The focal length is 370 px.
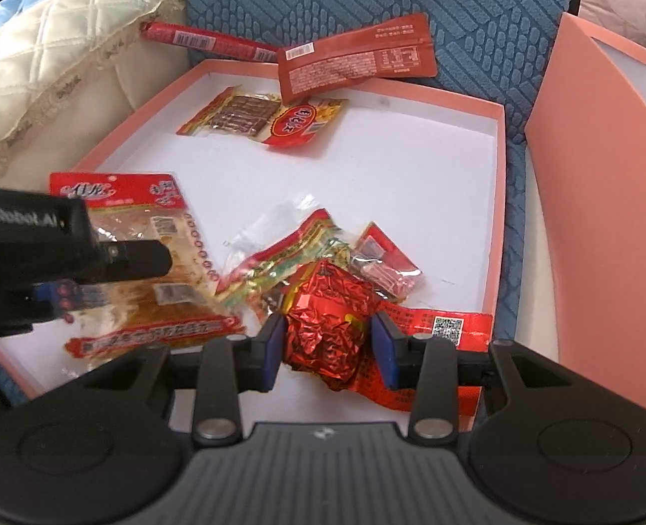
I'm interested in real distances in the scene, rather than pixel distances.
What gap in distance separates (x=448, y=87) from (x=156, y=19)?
282 mm

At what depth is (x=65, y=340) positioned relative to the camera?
7.95 inches

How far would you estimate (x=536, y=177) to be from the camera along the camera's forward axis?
9.77 inches

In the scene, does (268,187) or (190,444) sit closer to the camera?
(190,444)

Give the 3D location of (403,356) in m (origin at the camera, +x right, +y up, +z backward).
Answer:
(0.022, -0.026, -0.098)

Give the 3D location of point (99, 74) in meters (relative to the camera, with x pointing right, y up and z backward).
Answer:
(-0.191, 0.155, -0.242)

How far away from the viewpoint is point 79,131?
0.249 meters

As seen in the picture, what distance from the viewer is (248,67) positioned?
339 mm

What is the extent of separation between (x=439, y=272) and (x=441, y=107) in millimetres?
170

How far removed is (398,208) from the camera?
25.1cm

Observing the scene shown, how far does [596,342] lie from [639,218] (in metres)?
0.060

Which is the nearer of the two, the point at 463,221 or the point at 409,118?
the point at 463,221

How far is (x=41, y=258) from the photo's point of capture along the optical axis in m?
0.083

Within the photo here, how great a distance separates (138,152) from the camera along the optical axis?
29.9cm

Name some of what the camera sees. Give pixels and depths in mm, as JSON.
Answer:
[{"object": "pink box", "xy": [420, 164], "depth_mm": 277}, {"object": "foil wrapper", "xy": [325, 324], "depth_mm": 130}]

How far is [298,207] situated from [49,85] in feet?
0.719

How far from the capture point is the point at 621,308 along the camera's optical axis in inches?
4.70
